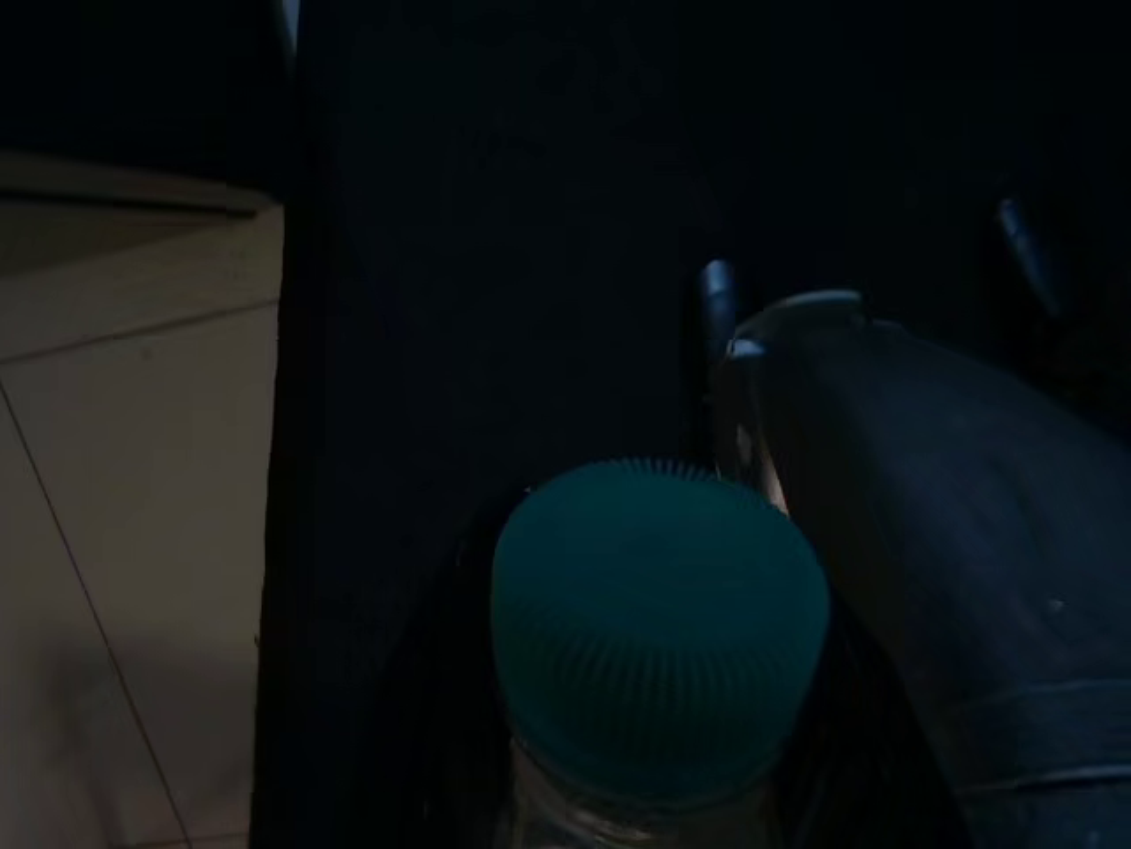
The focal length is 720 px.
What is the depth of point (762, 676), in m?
0.065
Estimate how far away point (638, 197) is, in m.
0.598
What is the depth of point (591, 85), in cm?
58.6
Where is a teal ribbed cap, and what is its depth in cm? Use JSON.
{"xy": [661, 600], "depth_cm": 6.8}
